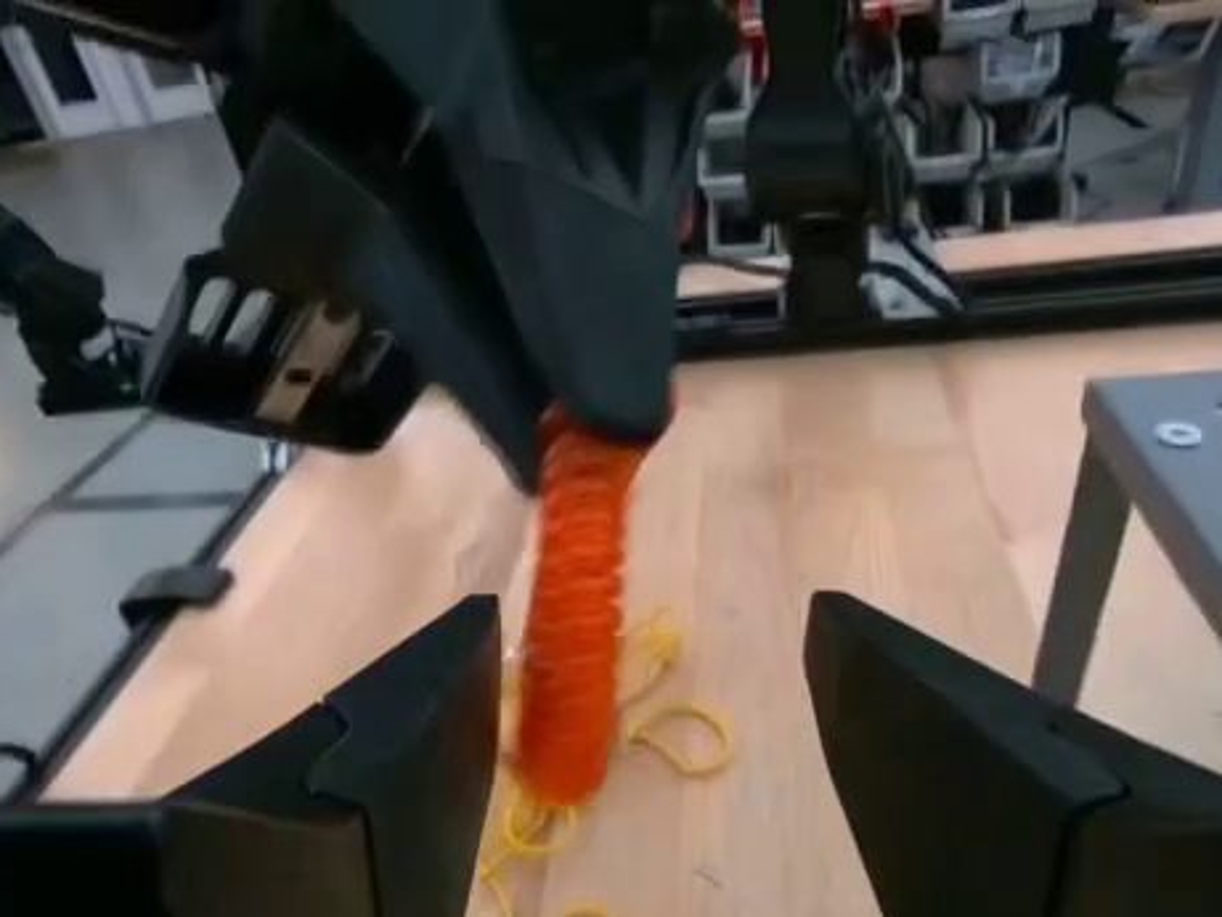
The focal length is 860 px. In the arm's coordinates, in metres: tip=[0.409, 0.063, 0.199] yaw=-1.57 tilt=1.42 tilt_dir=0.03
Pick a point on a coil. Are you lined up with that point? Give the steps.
Coil: at (579, 624)
Spot straight below the gripper: (652, 628)
Offset right in the image ≈ -0.008 m
Offset up in the image ≈ -0.005 m
Image right, in the arm's axes = (cos(yaw), sin(yaw)) = (cos(-1.57), sin(-1.57)) = (0.001, -1.000)
Image up, in the arm's axes = (-sin(yaw), cos(yaw)) = (1.000, 0.001)
Move = offset right · image right + offset up · image up = -0.008 · (0.001, -1.000) + (-0.005) · (1.000, 0.001) = (-0.005, 0.008) m
Goal = tip + move = (0.409, 0.063) + (-0.005, 0.008) = (0.404, 0.071) m
Distance to move = √((-0.005)² + 0.008²) = 0.009 m
Lined up (within 0.02 m)? 0.009 < 0.02, so yes
